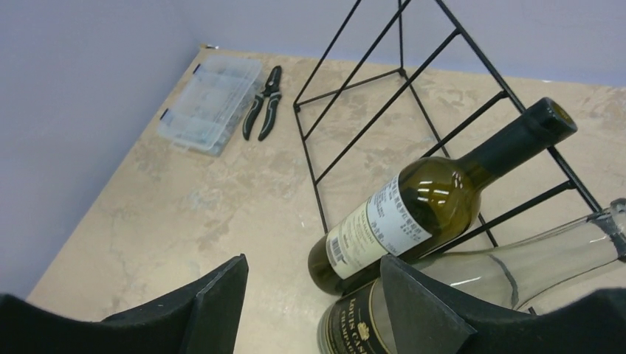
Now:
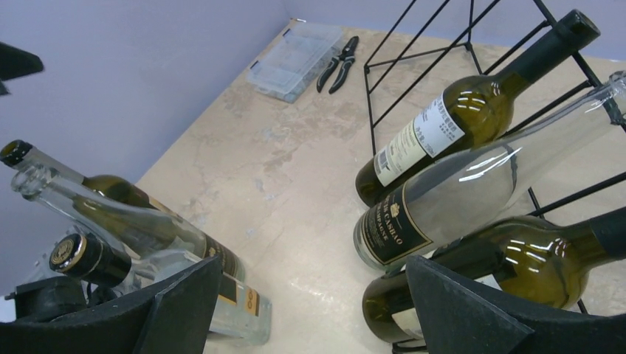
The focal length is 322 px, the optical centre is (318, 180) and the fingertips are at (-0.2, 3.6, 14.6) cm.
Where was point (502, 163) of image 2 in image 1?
[498, 280]
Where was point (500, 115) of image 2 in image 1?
[469, 211]
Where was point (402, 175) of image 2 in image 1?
[363, 270]
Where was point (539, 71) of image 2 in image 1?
[508, 164]
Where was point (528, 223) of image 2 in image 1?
out of view
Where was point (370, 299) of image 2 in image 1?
out of view
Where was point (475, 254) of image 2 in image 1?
out of view
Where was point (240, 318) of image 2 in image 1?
out of view
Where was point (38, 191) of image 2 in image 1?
out of view
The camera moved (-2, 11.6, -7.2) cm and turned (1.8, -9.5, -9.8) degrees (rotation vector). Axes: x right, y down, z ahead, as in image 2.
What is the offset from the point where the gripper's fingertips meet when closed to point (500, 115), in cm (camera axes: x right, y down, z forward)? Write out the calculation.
In image 1: (469, 211)
Lens distortion: small
With the camera's turn undone = (469, 211) rotated by (-1.8, 9.5, 9.8) degrees = (532, 258)
Parallax in y = 258 - 115 = 143 px
Pixels from centre = 258 - 180 = 78 px
Depth = (focal length * move down - pixels from centre * move ahead) / parallax = (322 * 11.6 - 78 * (-7.2)) / 143 = (3735.2 - (-561.6)) / 143 = 4296.8 / 143 = 30.0 cm
Right of the camera ≈ 17.1 cm
Down from the camera ≈ -6.2 cm
From the fingertips = (right, down, depth) - fingertips = (17.1, -6.2, 30.0) - (-0.2, 3.6, 14.6) = (17.3, -9.8, 15.4) cm
Between the fingers? no
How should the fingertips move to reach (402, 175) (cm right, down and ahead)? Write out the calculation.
In image 1: (363, 270)
Lens distortion: small
With the camera's turn undone = (363, 270) rotated by (-1.8, 9.5, 9.8) degrees = (402, 296)
Parallax in y = 296 - 175 = 121 px
Pixels from centre = 296 - 180 = 116 px
Depth = (focal length * move down - pixels from centre * move ahead) / parallax = (322 * 11.6 - 116 * (-7.2)) / 121 = (3735.2 - (-835.2)) / 121 = 4570.4 / 121 = 37.8 cm
Right of the camera = (x - centre x) * depth / focal length = (402 - 318) * 37.8 / 322 = 9.9 cm
Down from the camera = (y - centre y) * depth / focal length = (175 - 180) * 37.8 / 322 = -0.6 cm
From the fingertips = (right, down, depth) - fingertips = (9.9, -0.6, 37.8) - (-0.2, 3.6, 14.6) = (10.1, -4.2, 23.2) cm
Between the fingers? no
